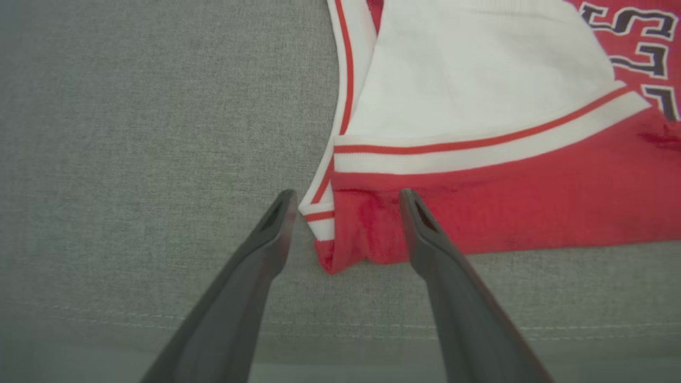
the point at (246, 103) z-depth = 0.14 m
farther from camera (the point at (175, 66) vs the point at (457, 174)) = the point at (175, 66)
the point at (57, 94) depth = 0.14 m
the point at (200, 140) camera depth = 0.13 m
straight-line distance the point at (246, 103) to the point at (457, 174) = 0.11 m
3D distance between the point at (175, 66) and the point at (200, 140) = 0.05 m
